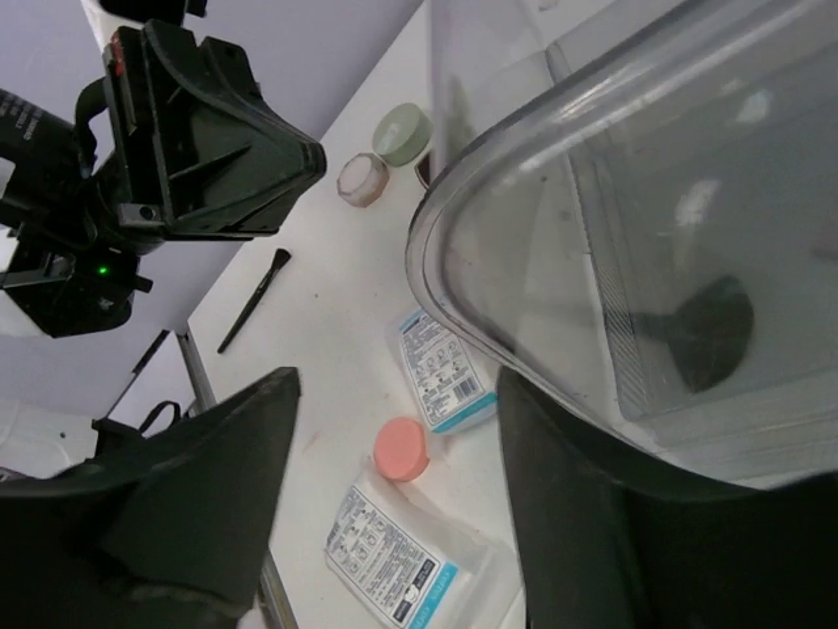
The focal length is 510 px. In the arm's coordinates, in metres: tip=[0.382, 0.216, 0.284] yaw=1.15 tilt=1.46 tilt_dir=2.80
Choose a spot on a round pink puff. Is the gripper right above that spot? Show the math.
Round pink puff: at (400, 452)
Going straight down, the gripper lands at: (645, 520)
Error right in the picture ≈ -0.191 m
Error up in the picture ≈ 0.074 m
Picture right, in the arm's axes = (cos(yaw), sin(yaw)) = (cos(1.15), sin(1.15)) = (0.408, 0.913)
Picture up, in the arm's axes = (-sin(yaw), cos(yaw)) = (-0.913, 0.408)
Move = error right * picture right + error up * picture up = -0.191 * (0.408, 0.913) + 0.074 * (-0.913, 0.408) = (-0.145, -0.144) m
New position = tip + move = (0.382, 0.216) + (-0.145, -0.144) = (0.237, 0.072) m
Distance to move = sqrt((-0.145)^2 + (-0.144)^2) = 0.204 m
Lined up (within 0.02 m)? 0.204 >= 0.02, so no
